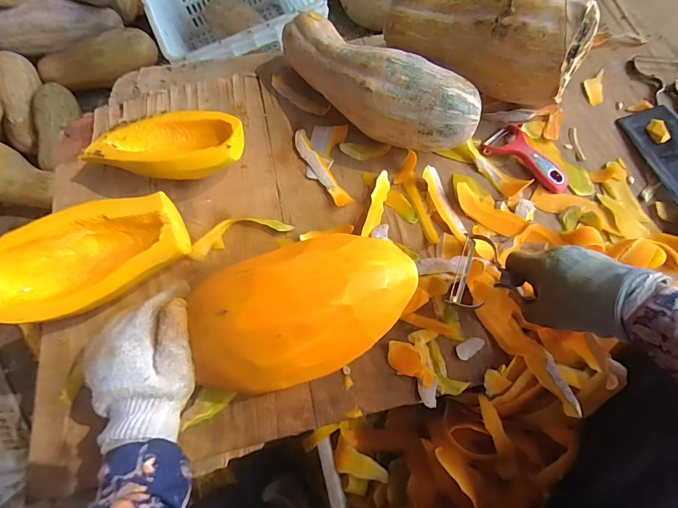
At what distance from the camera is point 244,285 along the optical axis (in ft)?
1.184

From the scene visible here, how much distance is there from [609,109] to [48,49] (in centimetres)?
132.5

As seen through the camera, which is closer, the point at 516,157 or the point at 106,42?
the point at 516,157

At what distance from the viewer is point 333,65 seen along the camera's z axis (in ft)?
1.715

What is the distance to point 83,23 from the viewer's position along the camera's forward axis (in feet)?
3.450

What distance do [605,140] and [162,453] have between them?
675 mm

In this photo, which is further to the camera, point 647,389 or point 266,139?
point 266,139

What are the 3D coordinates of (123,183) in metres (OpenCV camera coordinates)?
(-0.325, -0.108, 0.600)

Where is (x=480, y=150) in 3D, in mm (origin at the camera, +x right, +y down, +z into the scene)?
(208, -151, 539)

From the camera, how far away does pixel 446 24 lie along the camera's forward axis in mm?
513

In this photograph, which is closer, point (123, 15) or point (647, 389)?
point (647, 389)

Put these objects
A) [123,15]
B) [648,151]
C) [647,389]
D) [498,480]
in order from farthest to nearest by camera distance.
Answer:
1. [123,15]
2. [648,151]
3. [498,480]
4. [647,389]

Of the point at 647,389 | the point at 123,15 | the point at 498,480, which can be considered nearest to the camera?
the point at 647,389

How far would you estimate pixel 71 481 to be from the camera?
1.448ft

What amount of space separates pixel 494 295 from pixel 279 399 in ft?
0.890

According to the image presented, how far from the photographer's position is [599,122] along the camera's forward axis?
543 millimetres

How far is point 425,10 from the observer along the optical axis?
20.85 inches

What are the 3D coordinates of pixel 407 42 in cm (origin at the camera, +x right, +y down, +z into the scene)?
(10.3, -31.5, 55.4)

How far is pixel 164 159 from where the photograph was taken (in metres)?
0.499

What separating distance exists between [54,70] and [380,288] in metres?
1.179

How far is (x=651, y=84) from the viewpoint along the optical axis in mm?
554

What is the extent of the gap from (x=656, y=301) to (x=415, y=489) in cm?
34.0

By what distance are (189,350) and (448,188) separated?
38.8 cm
